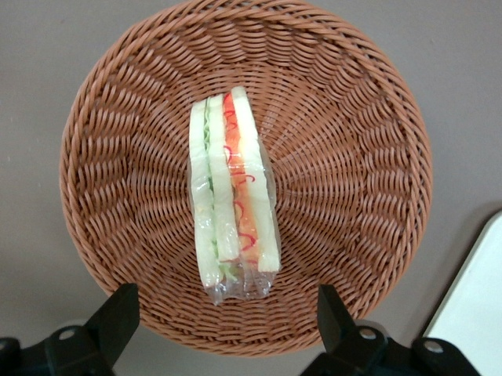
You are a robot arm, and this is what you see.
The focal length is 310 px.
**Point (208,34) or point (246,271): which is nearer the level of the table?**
Point (208,34)

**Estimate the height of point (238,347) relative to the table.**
5.2cm

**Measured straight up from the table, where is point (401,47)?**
0.0cm

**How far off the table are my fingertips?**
13.9cm

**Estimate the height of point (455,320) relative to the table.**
0.0cm

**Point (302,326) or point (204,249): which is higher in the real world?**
Point (204,249)

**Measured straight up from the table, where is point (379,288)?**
5.6cm

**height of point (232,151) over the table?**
8.2cm

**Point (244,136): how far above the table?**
7.4cm

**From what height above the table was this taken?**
28.7cm

